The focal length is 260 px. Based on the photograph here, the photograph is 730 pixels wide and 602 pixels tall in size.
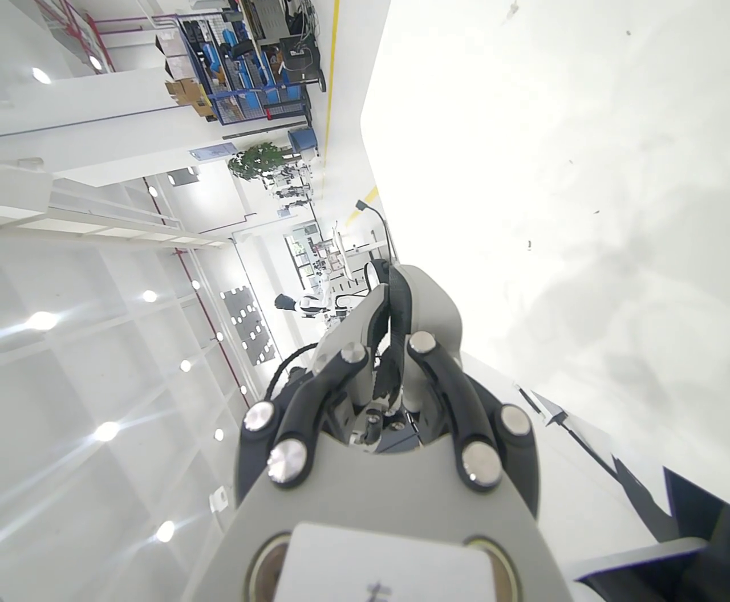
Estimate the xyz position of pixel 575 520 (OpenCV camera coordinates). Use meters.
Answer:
(1.062, 1.341, 1.430)

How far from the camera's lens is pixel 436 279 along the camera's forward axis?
52.9cm

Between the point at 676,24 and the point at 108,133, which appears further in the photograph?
the point at 108,133

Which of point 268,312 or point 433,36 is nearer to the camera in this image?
point 433,36

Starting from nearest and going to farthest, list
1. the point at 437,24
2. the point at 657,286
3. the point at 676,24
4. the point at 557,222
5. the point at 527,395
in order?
the point at 676,24, the point at 657,286, the point at 557,222, the point at 437,24, the point at 527,395

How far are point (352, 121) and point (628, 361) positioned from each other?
3.25 meters

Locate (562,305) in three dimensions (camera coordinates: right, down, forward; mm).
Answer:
(180, 25, 260)

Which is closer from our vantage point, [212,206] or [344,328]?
[344,328]

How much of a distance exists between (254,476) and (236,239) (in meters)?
7.89

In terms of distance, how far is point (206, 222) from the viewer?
6570mm

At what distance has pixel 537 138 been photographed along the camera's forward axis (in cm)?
22.7

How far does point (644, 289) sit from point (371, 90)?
0.57 metres

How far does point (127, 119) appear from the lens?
3.78 metres

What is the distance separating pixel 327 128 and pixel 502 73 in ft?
14.29

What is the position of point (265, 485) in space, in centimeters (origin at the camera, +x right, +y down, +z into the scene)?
(-2.7, 4.5, 5.6)

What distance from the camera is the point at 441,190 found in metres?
0.40

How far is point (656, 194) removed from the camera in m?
0.17

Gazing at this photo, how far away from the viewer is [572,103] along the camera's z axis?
7.59 inches

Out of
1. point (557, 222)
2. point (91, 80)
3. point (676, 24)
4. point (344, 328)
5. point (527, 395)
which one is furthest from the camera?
point (91, 80)

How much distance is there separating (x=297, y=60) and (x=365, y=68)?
60.67 inches

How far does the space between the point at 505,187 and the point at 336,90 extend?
11.375 feet

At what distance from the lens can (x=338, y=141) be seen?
3600 mm

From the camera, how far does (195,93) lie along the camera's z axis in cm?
363.9
